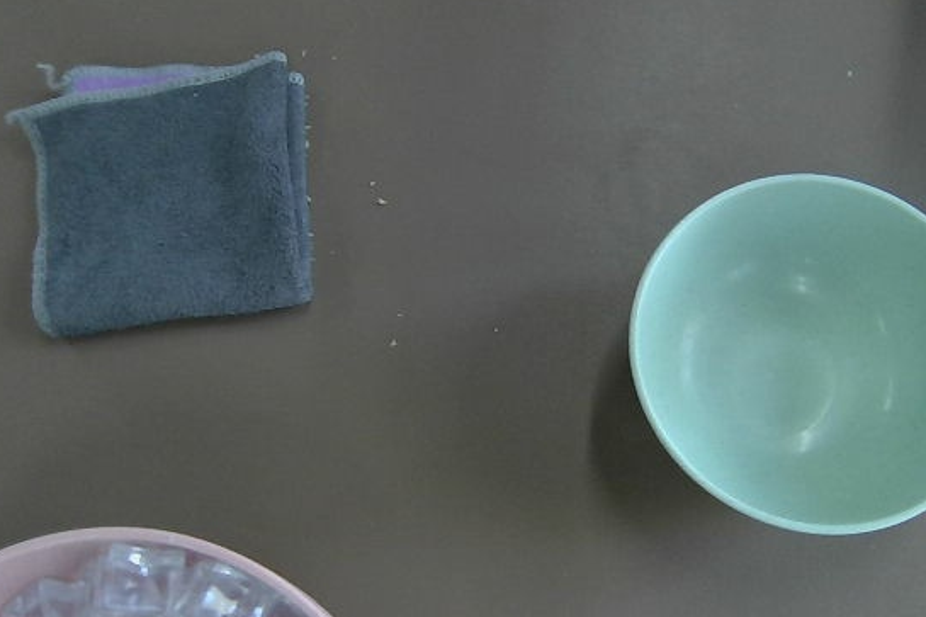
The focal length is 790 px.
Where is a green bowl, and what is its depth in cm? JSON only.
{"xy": [819, 350], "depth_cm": 33.4}
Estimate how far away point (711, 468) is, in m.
0.295
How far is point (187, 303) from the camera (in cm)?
34.8
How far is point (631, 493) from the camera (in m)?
0.334
